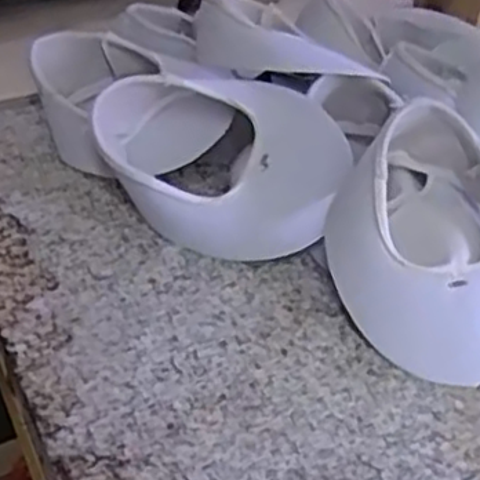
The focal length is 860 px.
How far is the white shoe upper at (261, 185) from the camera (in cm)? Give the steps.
Edge pixels: (99, 154), (352, 154)
True size ≈ 15.8 cm
Size in pixels = 352 − 99 = 253 px
Depth = focal length × true size / size in pixels = 860 × 15.8 / 253 = 53.7 cm
